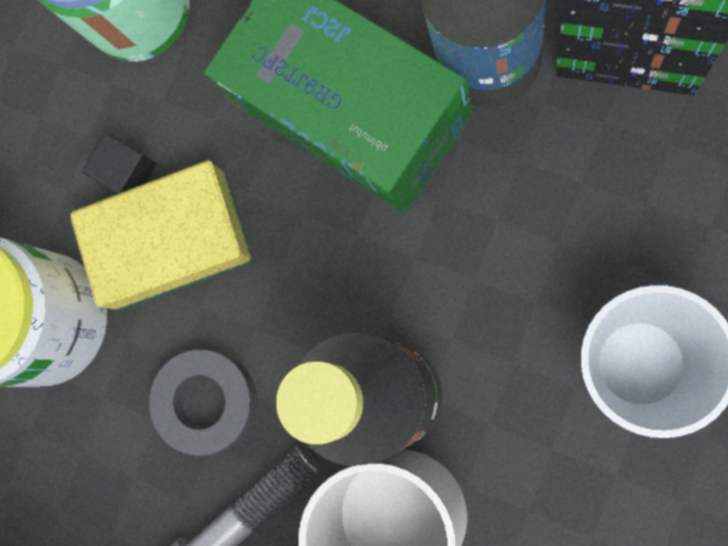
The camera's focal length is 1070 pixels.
Please report the distance between the lens and the sponge near 160,237. Give it in inches. Roughly is fine. Write numbers in words. twenty-four inches
Camera distance of point 721,431, in inches? Roughly is fine. Write numbers in words. twenty-three inches
What depth would a depth sensor at the camera report for the bottle near 359,399, in inches? Roughly is fine. Write numbers in words. sixteen inches
Depth of the box near 341,88 from the viewer, in inches? Roughly is fine. Write numbers in words. twenty-two inches
Say how far the sponge near 160,237 is from the bottle near 359,399. Give it in inches. Roughly is fine. Write numbers in words. ten inches
Tell me the distance from the viewpoint to point 685,176. Give it in inches. Roughly is fine. Write numbers in words. twenty-four inches
What distance separates point 164,470 from the camera, in inches? Roughly is fine. Write numbers in words. twenty-five inches
